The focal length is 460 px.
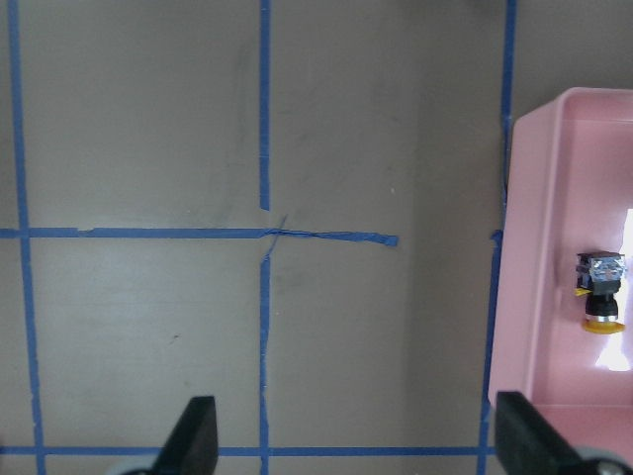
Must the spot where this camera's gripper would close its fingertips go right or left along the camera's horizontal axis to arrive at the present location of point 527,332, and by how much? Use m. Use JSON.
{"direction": "right", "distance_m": 0.169}

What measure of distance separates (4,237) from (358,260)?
366mm

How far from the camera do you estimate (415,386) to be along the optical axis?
1.618 feet

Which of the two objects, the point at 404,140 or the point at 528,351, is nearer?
the point at 528,351

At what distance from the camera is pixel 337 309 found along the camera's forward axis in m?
0.48

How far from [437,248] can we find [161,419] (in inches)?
13.68

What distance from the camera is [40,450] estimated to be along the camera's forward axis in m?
0.50

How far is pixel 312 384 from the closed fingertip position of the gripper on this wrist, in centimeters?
34.8

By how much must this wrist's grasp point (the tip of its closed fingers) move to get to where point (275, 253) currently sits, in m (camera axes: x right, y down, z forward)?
(-0.056, -0.041, 0.314)

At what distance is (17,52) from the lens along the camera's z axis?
17.63 inches

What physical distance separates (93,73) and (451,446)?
537 millimetres

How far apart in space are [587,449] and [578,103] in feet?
1.09

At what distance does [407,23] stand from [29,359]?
52.3cm

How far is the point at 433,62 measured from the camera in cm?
45.0

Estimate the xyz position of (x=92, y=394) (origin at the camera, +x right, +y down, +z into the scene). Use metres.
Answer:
(-0.244, 0.169, 0.495)

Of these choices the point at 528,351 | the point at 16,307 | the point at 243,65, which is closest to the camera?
the point at 528,351

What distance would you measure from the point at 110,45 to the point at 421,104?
12.22 inches

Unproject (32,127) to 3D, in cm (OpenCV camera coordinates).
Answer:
(-28.6, -11.0, 45.7)

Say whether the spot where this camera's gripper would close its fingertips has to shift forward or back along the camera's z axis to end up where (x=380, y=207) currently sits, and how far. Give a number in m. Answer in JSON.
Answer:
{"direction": "forward", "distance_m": 0.308}

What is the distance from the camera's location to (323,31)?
1.464 feet

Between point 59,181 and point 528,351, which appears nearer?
point 528,351

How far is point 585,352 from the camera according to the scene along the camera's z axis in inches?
19.19

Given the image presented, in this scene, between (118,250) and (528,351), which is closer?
(528,351)

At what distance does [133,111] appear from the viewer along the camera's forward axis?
0.46m

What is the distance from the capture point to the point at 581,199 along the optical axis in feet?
1.53

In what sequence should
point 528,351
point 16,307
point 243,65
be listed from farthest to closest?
point 16,307 > point 243,65 > point 528,351

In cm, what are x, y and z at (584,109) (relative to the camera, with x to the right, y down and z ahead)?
(25.2, -12.2, 43.6)
